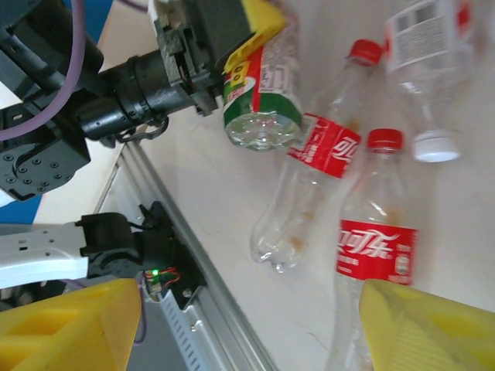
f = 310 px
Q: is the white cap at column 434, row 146 more right than the gripper fingers
(Y/N)
A: Y
Q: is the bottle at column 317, row 161 more right than the gripper fingers
(Y/N)
A: Y
Q: What forward advance puts the fingertips level with the white cap at column 434, row 146, in cm? Digits only.
A: 15.2
Q: After a 26 centimeters push forward along its pointing axis, is the end effector still shy of the bottle at column 317, row 161? (Y/N)
A: N
